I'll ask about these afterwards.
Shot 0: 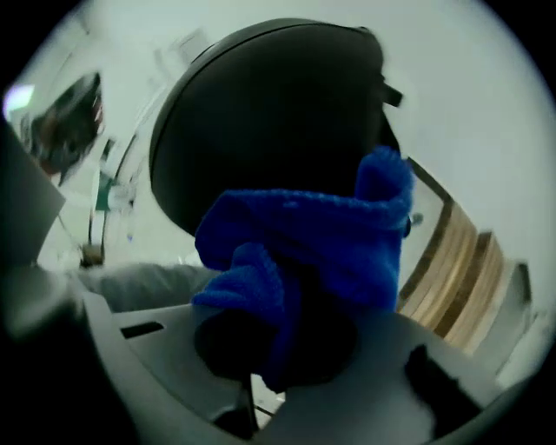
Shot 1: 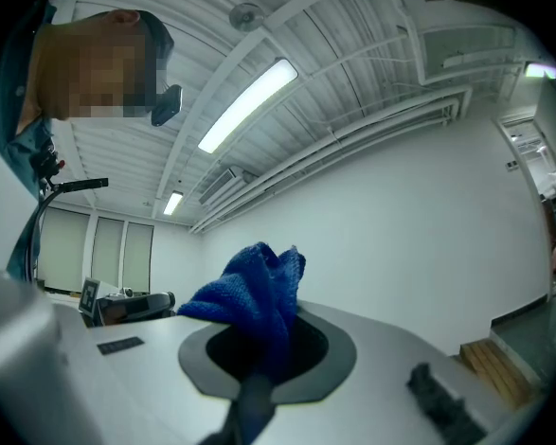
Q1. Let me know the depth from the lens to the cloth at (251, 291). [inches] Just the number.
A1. 3.1

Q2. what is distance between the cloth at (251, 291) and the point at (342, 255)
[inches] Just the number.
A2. 69.2

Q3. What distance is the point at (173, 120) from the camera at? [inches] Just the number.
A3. 50.4

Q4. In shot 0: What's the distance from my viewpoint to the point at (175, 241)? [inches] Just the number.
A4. 41.5

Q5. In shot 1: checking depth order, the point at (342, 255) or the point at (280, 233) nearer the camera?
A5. point at (342, 255)

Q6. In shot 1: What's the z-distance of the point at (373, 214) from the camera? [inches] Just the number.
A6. 57.3

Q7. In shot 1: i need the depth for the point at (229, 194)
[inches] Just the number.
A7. 98.8

